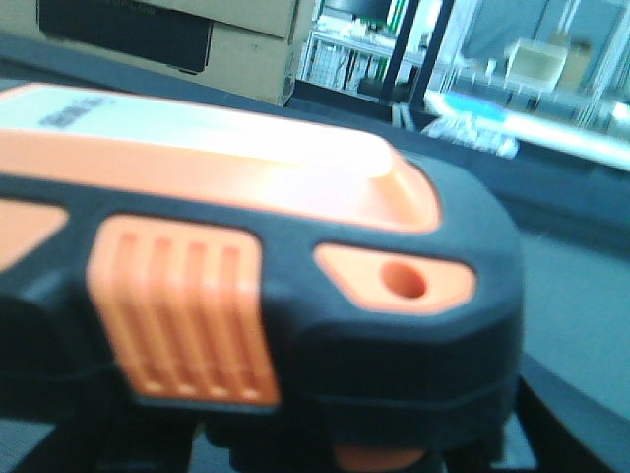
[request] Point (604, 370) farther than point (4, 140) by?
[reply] 14.2 in
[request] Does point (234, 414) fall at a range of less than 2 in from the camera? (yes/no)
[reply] no
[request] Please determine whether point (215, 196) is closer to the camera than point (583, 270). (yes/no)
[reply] yes
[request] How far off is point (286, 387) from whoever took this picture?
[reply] 2.4 in
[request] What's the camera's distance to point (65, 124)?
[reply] 3.0 in
